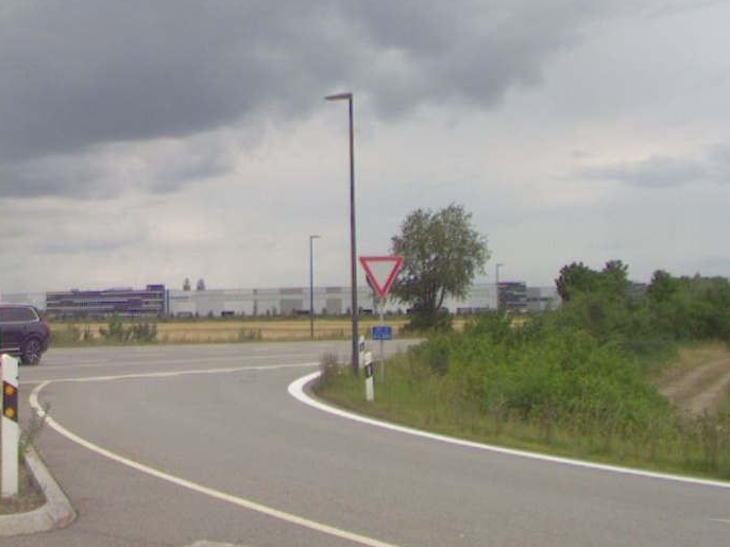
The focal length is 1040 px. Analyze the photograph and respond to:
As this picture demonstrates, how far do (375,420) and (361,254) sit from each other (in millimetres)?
9629

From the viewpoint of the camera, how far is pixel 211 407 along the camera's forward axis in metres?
18.4

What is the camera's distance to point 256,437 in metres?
13.7

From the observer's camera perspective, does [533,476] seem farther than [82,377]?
No

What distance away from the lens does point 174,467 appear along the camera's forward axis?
9.78 m

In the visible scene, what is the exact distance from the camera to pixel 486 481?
10369 mm

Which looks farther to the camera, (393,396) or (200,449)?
(393,396)

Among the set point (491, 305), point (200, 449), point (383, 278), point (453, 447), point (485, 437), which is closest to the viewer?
point (200, 449)

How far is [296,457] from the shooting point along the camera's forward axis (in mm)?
11498

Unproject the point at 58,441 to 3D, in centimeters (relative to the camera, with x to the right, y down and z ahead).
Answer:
(-342, 183, 1137)

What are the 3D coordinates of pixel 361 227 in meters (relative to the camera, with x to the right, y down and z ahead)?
(-0.15, -1.10, 26.61)

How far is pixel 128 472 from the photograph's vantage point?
30.1ft

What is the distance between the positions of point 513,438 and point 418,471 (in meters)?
4.88

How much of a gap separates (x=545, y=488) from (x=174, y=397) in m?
11.3

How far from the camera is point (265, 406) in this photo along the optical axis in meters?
19.5

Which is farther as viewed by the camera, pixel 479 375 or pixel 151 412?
pixel 479 375

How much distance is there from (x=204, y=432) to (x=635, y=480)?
5.30m

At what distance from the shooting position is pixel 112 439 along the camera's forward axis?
39.5 ft

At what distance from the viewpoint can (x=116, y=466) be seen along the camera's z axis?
9.57 meters

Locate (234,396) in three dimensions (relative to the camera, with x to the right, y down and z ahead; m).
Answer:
(-2.68, 2.43, 21.39)

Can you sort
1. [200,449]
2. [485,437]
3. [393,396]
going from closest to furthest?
[200,449] → [485,437] → [393,396]

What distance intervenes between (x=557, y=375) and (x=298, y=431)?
22.3ft

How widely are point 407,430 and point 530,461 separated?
3583 millimetres
